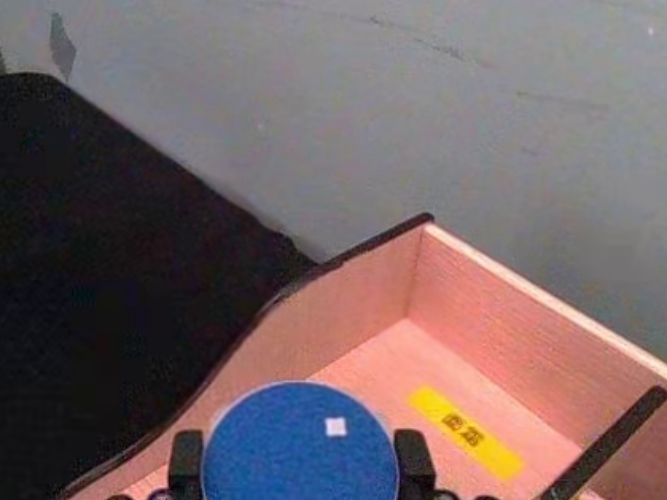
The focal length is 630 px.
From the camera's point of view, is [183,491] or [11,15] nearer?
[183,491]

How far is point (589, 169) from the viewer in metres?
0.297

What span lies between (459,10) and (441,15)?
0.011 m

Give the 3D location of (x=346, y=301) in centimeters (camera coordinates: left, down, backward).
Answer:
(-0.5, 2.1, -26.1)

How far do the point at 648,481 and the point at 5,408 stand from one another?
32.0 cm

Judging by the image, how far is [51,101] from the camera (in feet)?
2.137

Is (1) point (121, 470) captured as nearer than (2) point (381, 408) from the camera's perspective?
Yes

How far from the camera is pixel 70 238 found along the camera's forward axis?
1.544 ft

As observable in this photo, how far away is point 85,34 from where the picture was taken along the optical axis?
1.988 feet

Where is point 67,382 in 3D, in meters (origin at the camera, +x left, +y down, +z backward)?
(0.159, 0.080, -0.361)

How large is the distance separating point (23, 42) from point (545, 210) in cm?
67.9

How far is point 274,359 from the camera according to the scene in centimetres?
24.5

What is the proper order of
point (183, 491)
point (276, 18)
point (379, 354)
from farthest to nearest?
point (276, 18), point (379, 354), point (183, 491)

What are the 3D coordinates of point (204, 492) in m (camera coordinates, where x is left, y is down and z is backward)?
(0.030, 0.056, -0.142)

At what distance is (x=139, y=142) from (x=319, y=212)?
0.236 m

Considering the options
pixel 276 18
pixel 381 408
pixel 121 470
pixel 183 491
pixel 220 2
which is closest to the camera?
pixel 183 491

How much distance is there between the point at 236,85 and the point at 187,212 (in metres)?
0.112

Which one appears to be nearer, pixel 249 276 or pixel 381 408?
pixel 381 408

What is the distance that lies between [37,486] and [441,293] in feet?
0.739

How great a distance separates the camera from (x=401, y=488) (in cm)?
14.8

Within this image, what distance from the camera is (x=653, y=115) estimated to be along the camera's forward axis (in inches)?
10.52

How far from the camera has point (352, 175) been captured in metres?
0.414

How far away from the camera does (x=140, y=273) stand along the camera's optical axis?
445 mm
